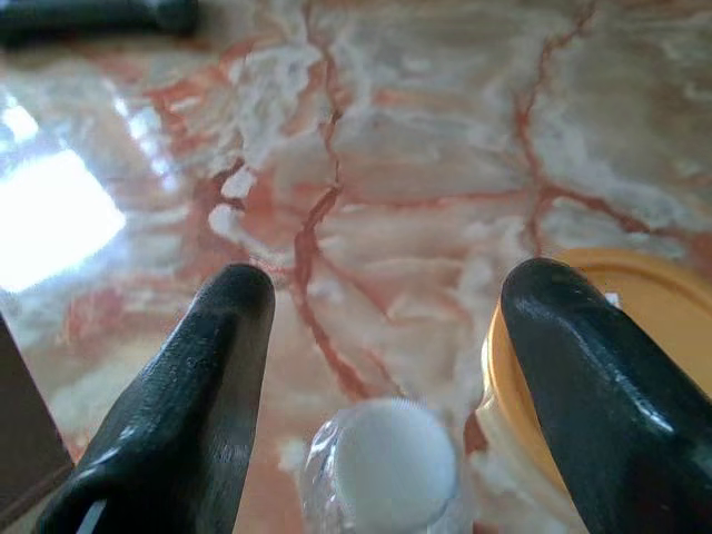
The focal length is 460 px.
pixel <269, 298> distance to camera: 10.0 cm
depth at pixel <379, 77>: 40.9 cm
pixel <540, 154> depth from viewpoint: 35.3 cm
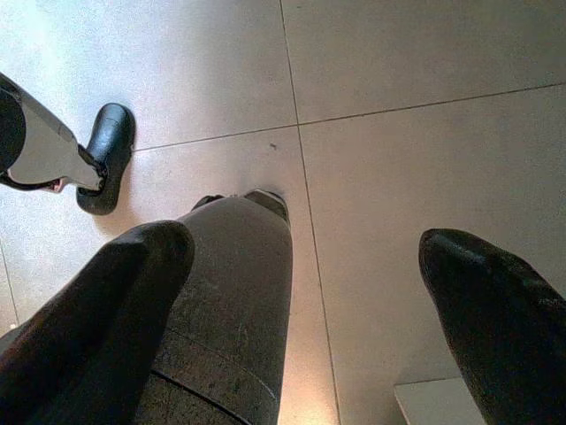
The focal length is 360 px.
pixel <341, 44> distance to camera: 57.4 cm
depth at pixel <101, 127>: 57.7 cm
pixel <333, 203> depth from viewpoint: 60.8 cm
